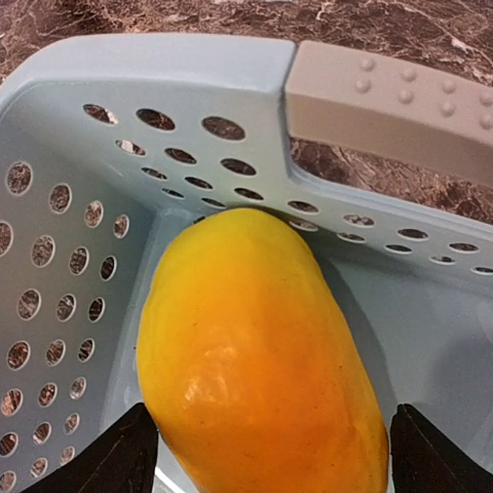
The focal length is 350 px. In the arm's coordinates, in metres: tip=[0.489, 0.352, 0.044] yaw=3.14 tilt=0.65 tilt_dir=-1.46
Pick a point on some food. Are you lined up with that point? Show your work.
Food: at (260, 400)
Spot straight below the gripper: (274, 425)
Offset right in the picture ≈ 0.000 m
Offset up in the picture ≈ 0.015 m
Picture right, in the arm's axes = (cos(yaw), sin(yaw)) = (cos(3.14), sin(3.14)) = (-1.000, 0.002)
Picture up, in the arm's axes = (-sin(yaw), cos(yaw)) = (-0.002, -1.000)
Move = offset right × picture right + offset up × picture up = 0.000 × (-1.000, 0.002) + 0.015 × (-0.002, -1.000) = (0.000, -0.015) m
Goal = tip + move = (0.489, 0.352) + (0.000, -0.015) = (0.489, 0.337) m
Length of the move = √(0.000² + (-0.015)²) = 0.015 m
Lined up (within 0.02 m)? 0.015 < 0.02, so yes
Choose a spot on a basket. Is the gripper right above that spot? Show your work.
Basket: at (116, 139)
Spot straight below the gripper: (274, 425)
Offset right in the picture ≈ -0.034 m
Offset up in the picture ≈ 0.074 m
Picture right, in the arm's axes = (cos(yaw), sin(yaw)) = (cos(3.14), sin(3.14)) = (-1.000, 0.002)
Picture up, in the arm's axes = (-sin(yaw), cos(yaw)) = (-0.002, -1.000)
Move = offset right × picture right + offset up × picture up = -0.034 × (-1.000, 0.002) + 0.074 × (-0.002, -1.000) = (0.034, -0.074) m
Goal = tip + move = (0.489, 0.352) + (0.034, -0.074) = (0.523, 0.278) m
Length of the move = √(0.034² + (-0.074)²) = 0.081 m
Lined up (within 0.02 m)? 0.081 ≥ 0.02, so no
